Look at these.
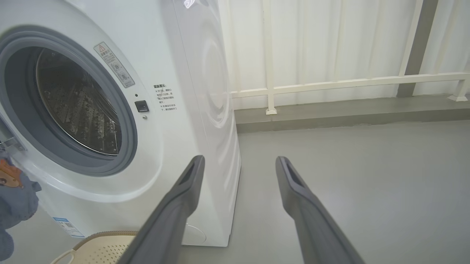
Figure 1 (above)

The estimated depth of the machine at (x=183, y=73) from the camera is 0.309 m.
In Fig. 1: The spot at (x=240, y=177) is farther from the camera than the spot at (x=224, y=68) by 0.198 m.
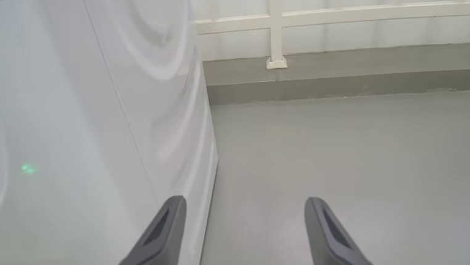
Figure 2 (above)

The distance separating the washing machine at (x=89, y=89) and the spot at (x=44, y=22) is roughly 0.052 m.
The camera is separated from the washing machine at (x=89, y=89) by 0.239 m.
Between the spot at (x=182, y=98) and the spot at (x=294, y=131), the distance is 0.482 m.
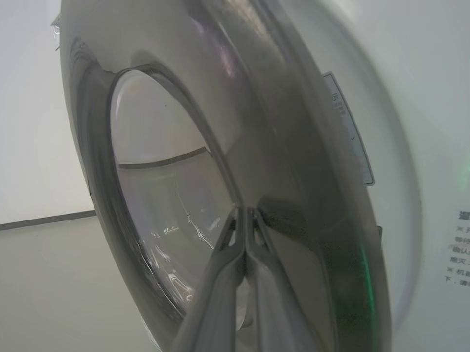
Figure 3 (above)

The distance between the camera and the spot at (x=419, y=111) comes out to 0.136 m.
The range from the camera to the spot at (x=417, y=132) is 0.142 m.
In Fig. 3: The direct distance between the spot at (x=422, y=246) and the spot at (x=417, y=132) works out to 0.078 m.
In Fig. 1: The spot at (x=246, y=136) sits 1.174 m from the camera.
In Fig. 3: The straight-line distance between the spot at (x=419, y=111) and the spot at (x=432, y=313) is 0.138 m.
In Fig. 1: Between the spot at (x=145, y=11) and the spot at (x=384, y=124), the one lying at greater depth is the spot at (x=384, y=124).
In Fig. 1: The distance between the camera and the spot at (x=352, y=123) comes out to 1.079 m.
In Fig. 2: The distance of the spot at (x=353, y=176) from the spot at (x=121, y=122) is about 0.576 m.
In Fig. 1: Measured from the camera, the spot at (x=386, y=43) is 0.985 m away.
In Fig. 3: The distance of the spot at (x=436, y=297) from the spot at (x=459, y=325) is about 0.020 m.
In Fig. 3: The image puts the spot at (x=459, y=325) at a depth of 0.138 m.
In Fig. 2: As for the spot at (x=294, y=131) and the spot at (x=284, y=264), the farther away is the spot at (x=294, y=131).
